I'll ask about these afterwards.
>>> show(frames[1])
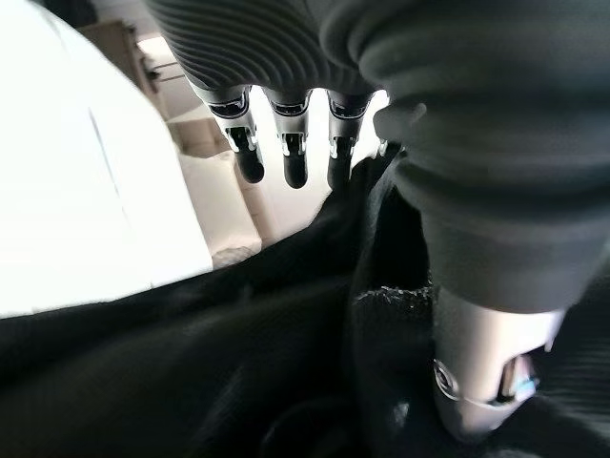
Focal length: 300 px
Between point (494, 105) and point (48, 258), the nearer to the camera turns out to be point (494, 105).
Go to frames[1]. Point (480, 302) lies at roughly 6.3 cm from the camera.
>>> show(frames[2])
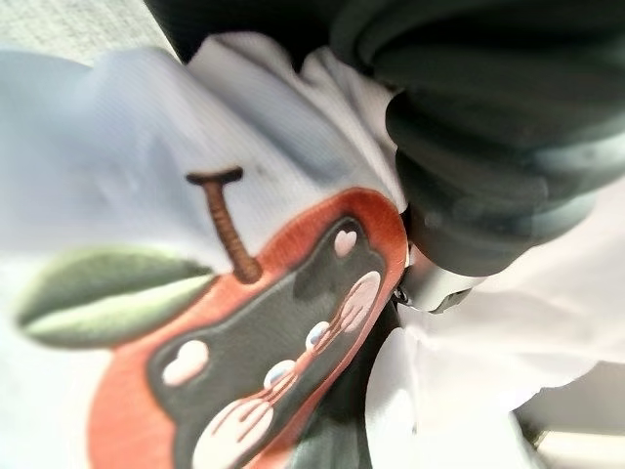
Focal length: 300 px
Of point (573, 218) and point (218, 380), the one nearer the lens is point (218, 380).
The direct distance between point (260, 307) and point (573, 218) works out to 9.4 cm.
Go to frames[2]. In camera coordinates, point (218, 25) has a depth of 6.3 cm.
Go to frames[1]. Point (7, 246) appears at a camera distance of 44.4 cm.
